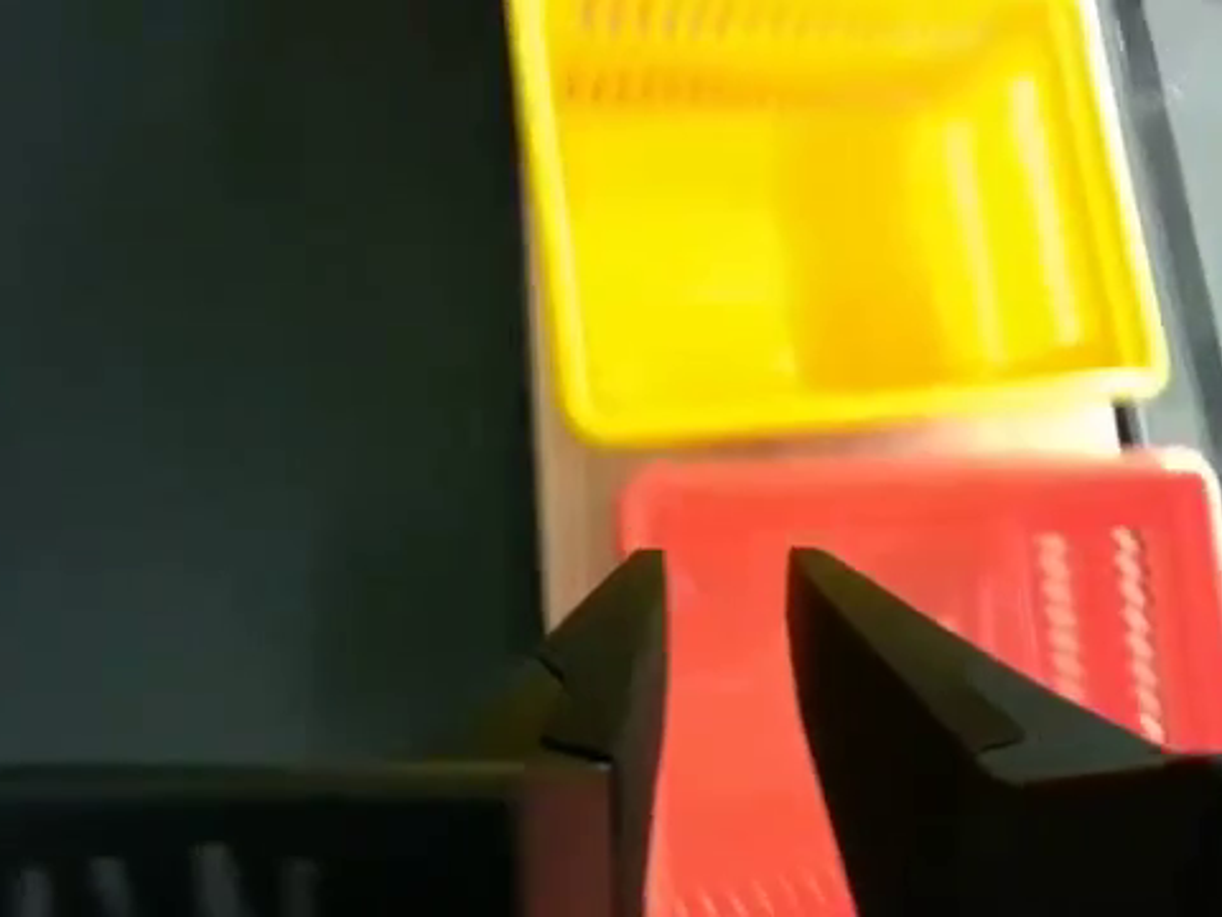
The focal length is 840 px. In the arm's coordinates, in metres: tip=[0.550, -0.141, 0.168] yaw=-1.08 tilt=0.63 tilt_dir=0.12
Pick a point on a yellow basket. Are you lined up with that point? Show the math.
Yellow basket: pixel (838, 215)
Where the gripper would land if lowered vertically: (569, 626)
Offset right in the picture ≈ 0.084 m
Offset up in the picture ≈ 0.139 m
Picture right, in the arm's axes = (cos(yaw), sin(yaw)) = (cos(-1.08), sin(-1.08)) = (0.471, -0.882)
Picture up, in the arm's axes = (-sin(yaw), cos(yaw)) = (0.882, 0.471)
Move = offset right × picture right + offset up × picture up = 0.084 × (0.471, -0.882) + 0.139 × (0.882, 0.471) = (0.162, -0.009) m
Target = tip + move = (0.550, -0.141) + (0.162, -0.009) = (0.712, -0.150) m
Distance to move = √(0.162² + (-0.009)²) = 0.162 m
Lined up (within 0.02 m)? 0.162 ≥ 0.02, so no
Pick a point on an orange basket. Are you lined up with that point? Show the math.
Orange basket: pixel (1080, 612)
Where the gripper would land if lowered vertically: (569, 626)
Offset right in the picture ≈ 0.135 m
Offset up in the picture ≈ 0.004 m
Picture right, in the arm's axes = (cos(yaw), sin(yaw)) = (cos(-1.08), sin(-1.08)) = (0.471, -0.882)
Picture up, in the arm's axes = (-sin(yaw), cos(yaw)) = (0.882, 0.471)
Move = offset right × picture right + offset up × picture up = 0.135 × (0.471, -0.882) + 0.004 × (0.882, 0.471) = (0.067, -0.117) m
Target = tip + move = (0.550, -0.141) + (0.067, -0.117) = (0.617, -0.258) m
Distance to move = √(0.067² + (-0.117)²) = 0.135 m
Lined up (within 0.02 m)? 0.135 ≥ 0.02, so no
